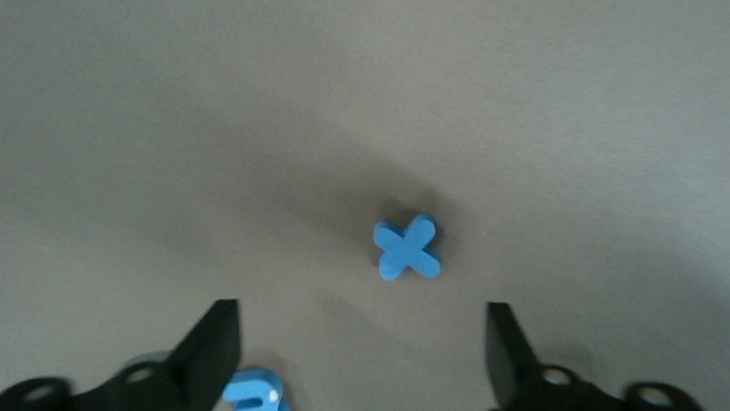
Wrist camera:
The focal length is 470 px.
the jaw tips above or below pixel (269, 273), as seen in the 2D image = below
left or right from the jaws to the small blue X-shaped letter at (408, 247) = right
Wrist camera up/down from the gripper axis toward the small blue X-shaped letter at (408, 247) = up
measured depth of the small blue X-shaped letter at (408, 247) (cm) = 18.1
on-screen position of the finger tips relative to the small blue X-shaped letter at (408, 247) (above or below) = below
